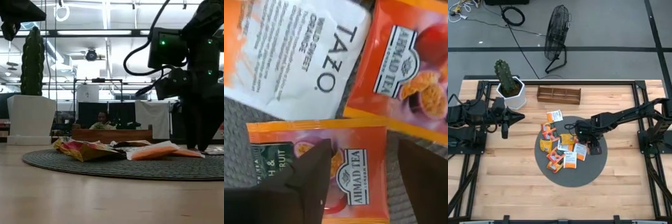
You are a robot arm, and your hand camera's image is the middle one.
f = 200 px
Test item: indicate whether the orange sachet near (336, 171) is located left or right of the gripper. Use a full sentence.
=> To line up with the orange sachet near (336, 171), the gripper must shift left.
